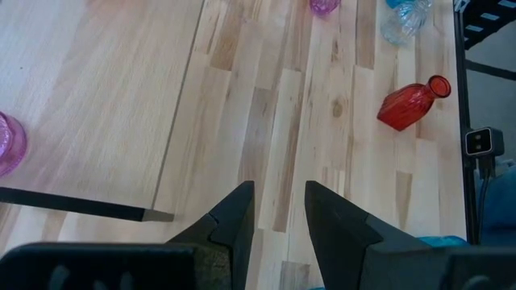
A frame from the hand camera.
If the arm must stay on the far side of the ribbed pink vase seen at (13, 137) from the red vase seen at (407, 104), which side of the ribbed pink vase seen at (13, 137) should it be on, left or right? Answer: Left
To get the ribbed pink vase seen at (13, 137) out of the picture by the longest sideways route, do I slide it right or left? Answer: Right
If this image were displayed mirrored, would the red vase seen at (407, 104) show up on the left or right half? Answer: Left
